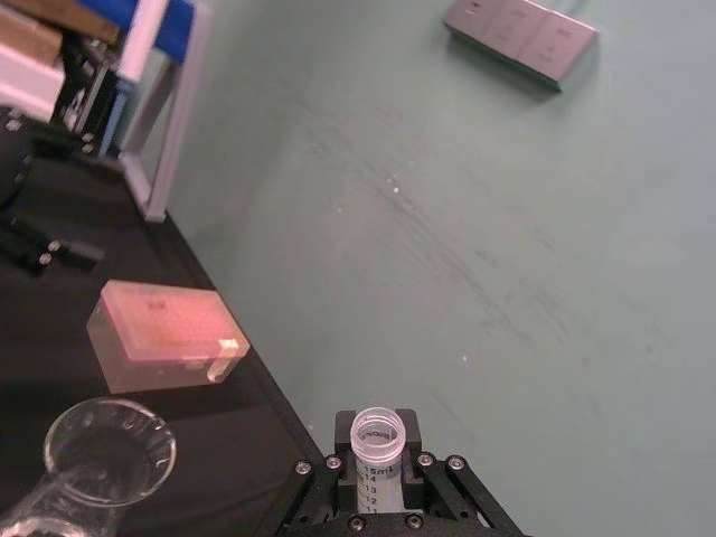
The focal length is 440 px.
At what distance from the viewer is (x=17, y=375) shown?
33.1cm

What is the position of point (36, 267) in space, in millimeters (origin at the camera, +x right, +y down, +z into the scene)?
(-190, -1, 259)

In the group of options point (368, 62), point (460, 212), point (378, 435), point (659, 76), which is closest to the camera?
point (378, 435)

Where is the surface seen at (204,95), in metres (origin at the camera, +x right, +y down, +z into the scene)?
(-0.433, -0.494, 1.246)

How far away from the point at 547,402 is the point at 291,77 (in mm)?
880

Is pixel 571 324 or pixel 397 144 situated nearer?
pixel 571 324

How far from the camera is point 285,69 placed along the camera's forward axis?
1.057m

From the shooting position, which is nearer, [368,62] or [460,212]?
[460,212]

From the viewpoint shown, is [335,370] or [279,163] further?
[279,163]

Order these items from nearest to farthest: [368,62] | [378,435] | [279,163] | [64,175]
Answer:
[378,435] → [64,175] → [368,62] → [279,163]

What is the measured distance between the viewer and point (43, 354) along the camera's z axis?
35.4 centimetres

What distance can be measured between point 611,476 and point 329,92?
871 mm

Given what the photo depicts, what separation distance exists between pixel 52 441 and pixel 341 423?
10.3cm

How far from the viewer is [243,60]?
115.5cm

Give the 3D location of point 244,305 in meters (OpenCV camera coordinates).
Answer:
(-0.271, 0.090, 1.070)

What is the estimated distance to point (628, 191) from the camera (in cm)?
61.9

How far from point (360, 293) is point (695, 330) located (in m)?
0.528

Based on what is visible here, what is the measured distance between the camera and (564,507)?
2.060 feet

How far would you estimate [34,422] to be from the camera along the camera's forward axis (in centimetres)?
31.1

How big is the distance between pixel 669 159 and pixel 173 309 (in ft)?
2.144

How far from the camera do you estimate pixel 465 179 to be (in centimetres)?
76.8

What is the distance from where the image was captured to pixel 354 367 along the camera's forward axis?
2.840 feet

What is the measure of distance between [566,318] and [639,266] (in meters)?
0.119
